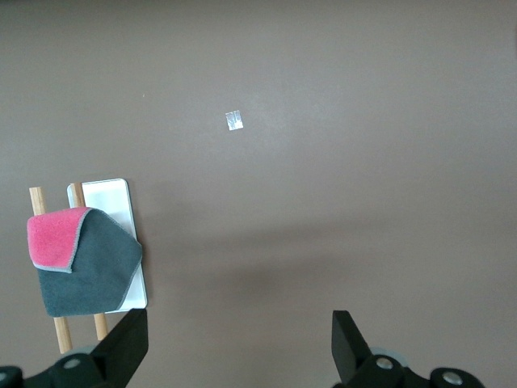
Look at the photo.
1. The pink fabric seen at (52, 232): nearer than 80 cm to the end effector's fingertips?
Yes.
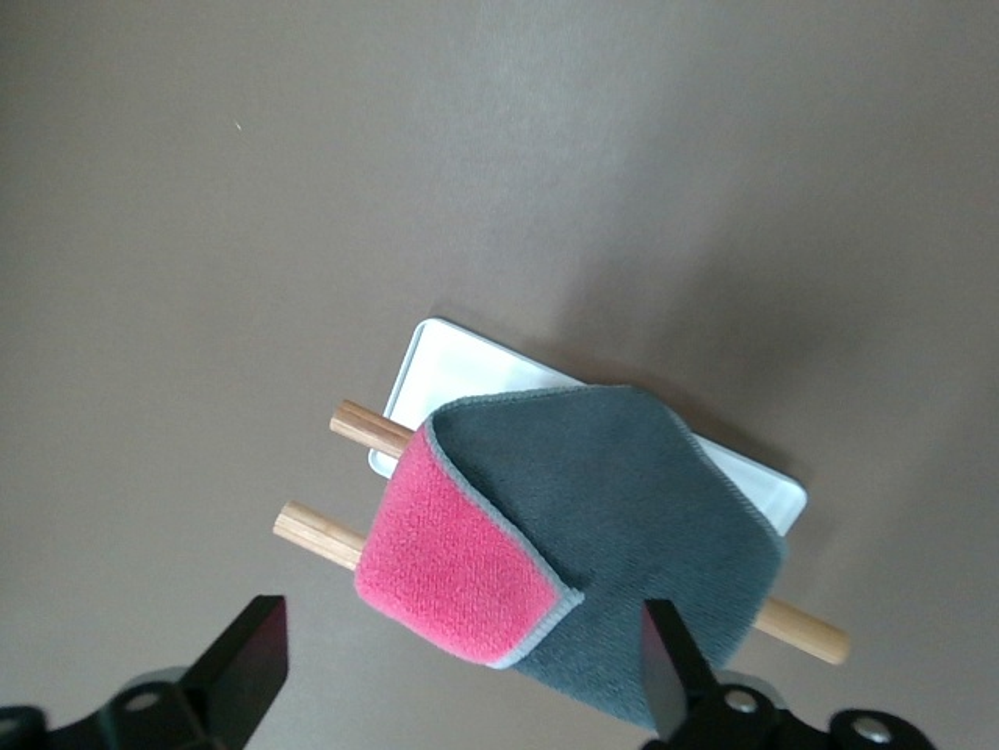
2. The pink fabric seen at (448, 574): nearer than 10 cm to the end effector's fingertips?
Yes.
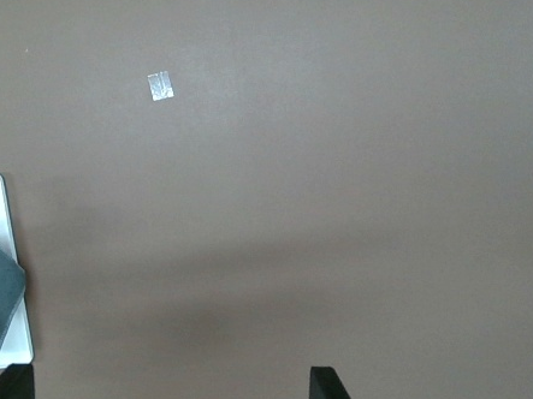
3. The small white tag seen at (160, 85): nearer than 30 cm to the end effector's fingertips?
No.
